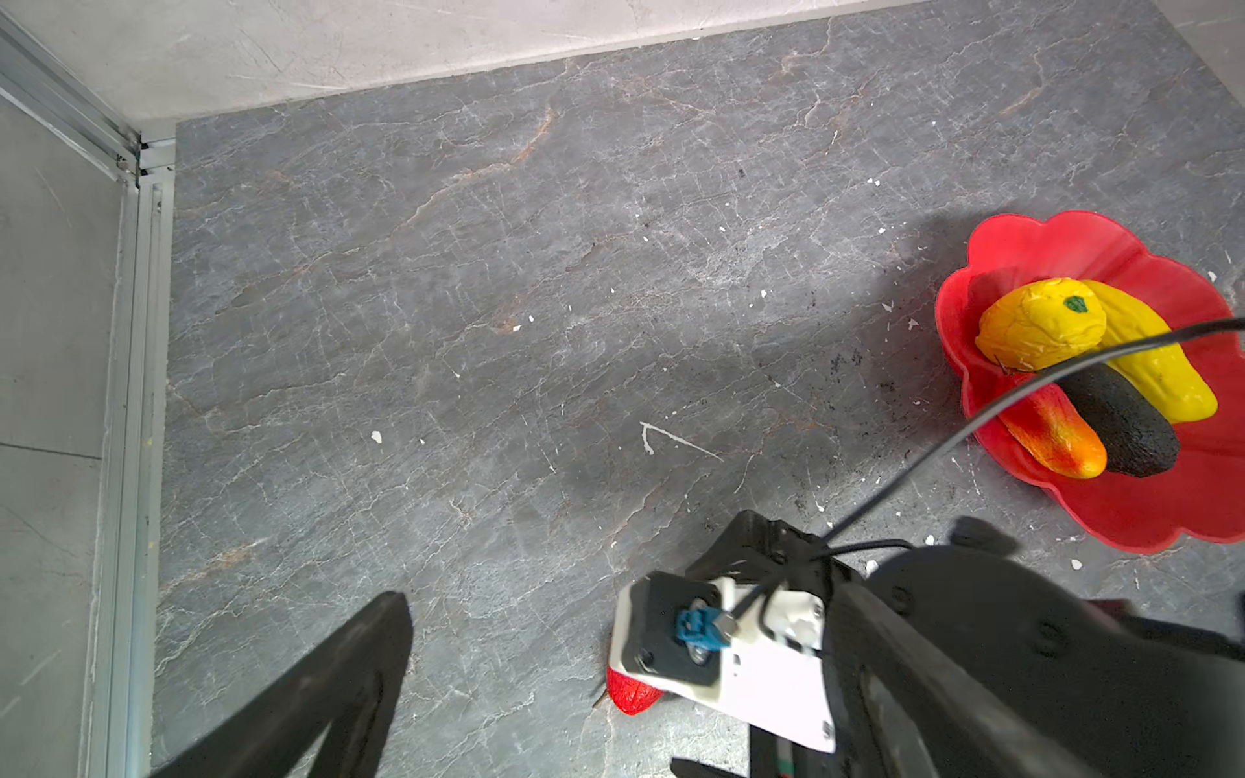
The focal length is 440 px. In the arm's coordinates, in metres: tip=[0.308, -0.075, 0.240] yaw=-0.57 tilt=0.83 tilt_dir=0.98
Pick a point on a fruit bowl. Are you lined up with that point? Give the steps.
Fruit bowl: at (1135, 511)
Going straight down, the gripper lands at: (607, 572)
Gap right in the image ≈ 0.381 m
Gap up in the image ≈ 0.035 m
Image right, in the arm's axes = (cos(yaw), sin(yaw)) = (cos(-0.57), sin(-0.57)) = (0.842, -0.540)
Image up, in the arm's axes = (-sin(yaw), cos(yaw)) = (0.540, 0.842)
Move = gap right * image right + gap up * image up = 0.381 * (0.842, -0.540) + 0.035 * (0.540, 0.842) = (0.340, -0.176) m
Target = tip + move = (0.308, -0.075) + (0.340, -0.176) = (0.648, -0.251) m
Length of the move = sqrt(0.340^2 + (-0.176)^2) = 0.383 m
Lined up (within 0.02 m)? 0.383 >= 0.02, so no
